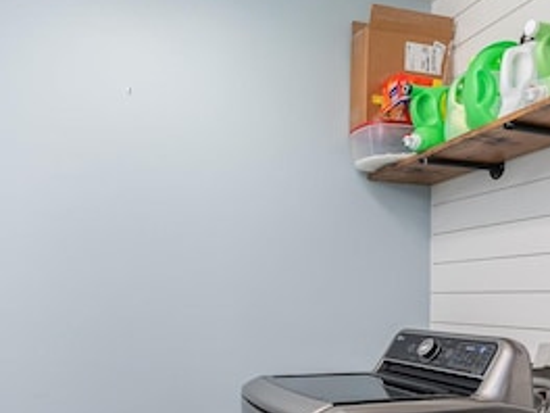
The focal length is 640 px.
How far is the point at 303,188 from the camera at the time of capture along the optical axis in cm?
238

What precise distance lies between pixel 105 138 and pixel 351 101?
0.90 meters

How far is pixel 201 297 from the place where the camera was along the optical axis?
2218 mm

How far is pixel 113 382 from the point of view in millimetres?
2097

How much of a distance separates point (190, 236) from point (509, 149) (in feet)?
3.53

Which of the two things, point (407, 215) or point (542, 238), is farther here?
point (407, 215)

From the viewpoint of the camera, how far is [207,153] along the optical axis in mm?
2289

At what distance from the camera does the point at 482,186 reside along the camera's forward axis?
2.21 m

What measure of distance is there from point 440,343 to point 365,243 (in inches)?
21.8

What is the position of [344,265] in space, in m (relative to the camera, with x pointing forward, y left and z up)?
(2.39, -0.27, -0.23)

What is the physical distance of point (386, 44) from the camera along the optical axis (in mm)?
2400

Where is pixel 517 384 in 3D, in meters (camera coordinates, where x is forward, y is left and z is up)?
(1.64, -0.65, -0.48)

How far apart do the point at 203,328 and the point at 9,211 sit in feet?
2.34

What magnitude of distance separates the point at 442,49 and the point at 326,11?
0.46 m

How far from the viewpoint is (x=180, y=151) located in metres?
2.26

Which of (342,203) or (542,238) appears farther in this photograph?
(342,203)

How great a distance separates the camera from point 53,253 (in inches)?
82.8

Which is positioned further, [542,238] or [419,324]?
[419,324]

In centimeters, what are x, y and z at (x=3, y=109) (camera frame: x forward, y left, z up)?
(212, 84, 29)

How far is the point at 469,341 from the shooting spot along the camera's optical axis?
6.07ft

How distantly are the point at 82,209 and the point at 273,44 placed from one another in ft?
2.95
